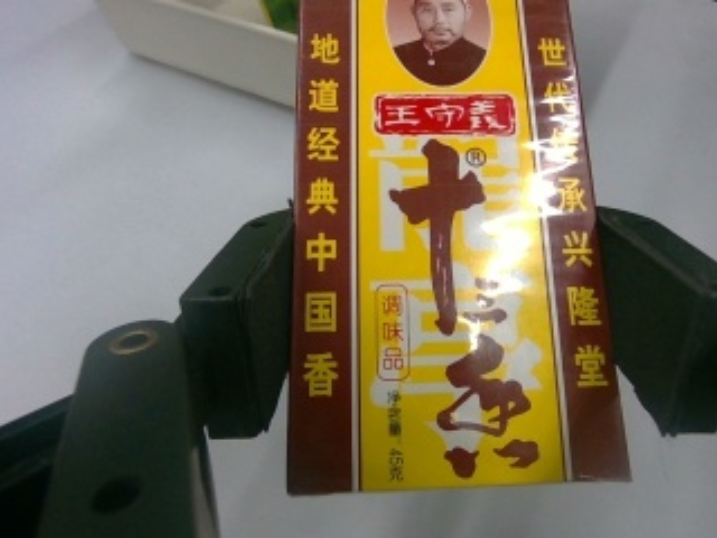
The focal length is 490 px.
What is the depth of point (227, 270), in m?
0.07
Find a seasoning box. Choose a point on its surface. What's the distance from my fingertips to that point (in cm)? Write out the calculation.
Where the fingertips would meet: at (436, 248), depth ≈ 10.8 cm
Seasoning box: at (455, 388), depth ≈ 7.7 cm
Ahead = object depth - fingertip depth = 7.7 - 10.8 = -3.1 cm
Right of the fingertips ≈ 0.2 cm
Down from the fingertips ≈ 2.4 cm
Total distance = √(ahead² + right² + down²) = √((-3.1)² + 0.2² + 2.4²) = 3.9 cm
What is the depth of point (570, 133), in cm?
9.0
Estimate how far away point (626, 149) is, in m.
0.24
